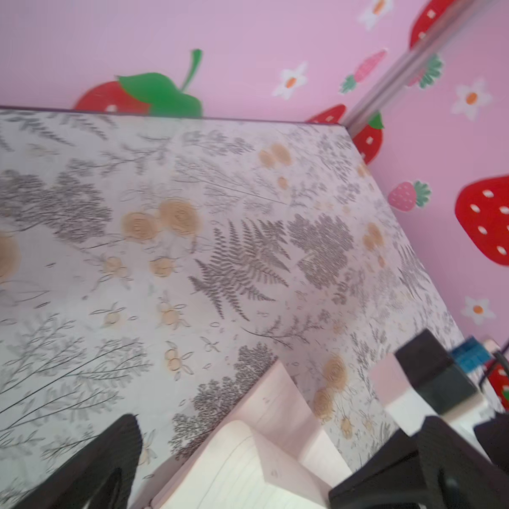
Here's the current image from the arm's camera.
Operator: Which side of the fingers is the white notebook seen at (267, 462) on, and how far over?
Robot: left by 0.015 meters
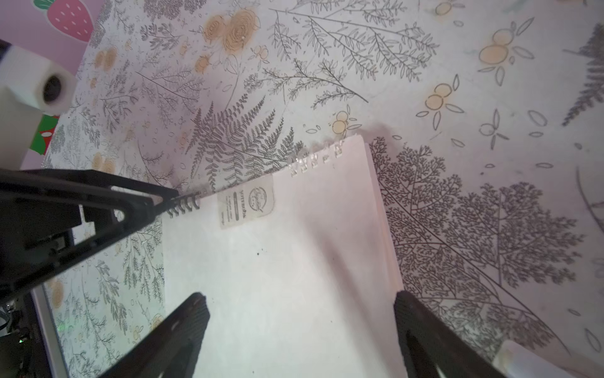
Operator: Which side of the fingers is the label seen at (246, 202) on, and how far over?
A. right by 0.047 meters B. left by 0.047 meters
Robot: B
